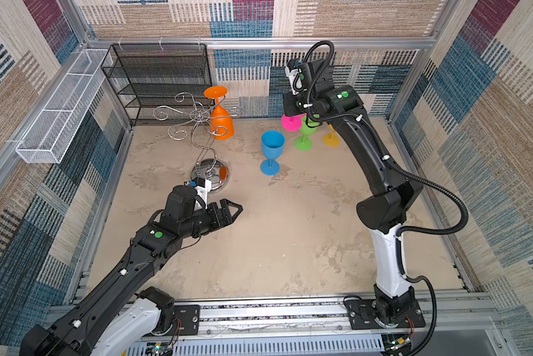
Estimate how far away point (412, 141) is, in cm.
114.9
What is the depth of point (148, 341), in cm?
72.0
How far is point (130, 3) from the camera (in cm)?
87.1
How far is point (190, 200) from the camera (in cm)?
61.4
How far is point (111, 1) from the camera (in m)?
0.861
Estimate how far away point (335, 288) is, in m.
0.804
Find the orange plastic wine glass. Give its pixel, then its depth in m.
(222, 125), 0.936 m
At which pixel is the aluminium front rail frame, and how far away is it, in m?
(310, 328), 0.737 m
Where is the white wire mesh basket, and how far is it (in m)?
(50, 137), 0.718 m
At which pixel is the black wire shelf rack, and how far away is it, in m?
(154, 84), 1.122 m
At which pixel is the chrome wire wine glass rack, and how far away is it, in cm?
(200, 118), 79.7 cm
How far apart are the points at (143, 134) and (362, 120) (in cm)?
95.0
